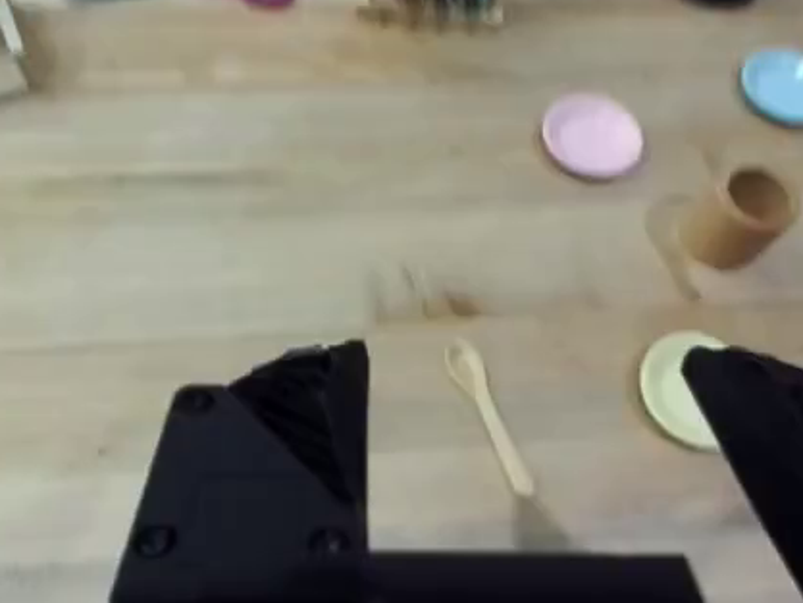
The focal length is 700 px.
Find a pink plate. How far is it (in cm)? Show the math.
Position in the image: (592, 130)
Opposite edges: (543, 136), (642, 136)
Size in the image = 642 - 543 = 99 px
True size ≈ 7.9 cm
Distance = focal length * true size / size in the image = 700 * 7.9 / 99 = 55.9 cm
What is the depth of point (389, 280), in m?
0.496
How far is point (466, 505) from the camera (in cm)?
43.1
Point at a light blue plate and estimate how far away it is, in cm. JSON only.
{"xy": [784, 76], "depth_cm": 60.3}
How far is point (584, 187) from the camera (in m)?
0.543
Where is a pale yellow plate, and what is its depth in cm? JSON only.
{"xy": [669, 399], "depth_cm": 46.5}
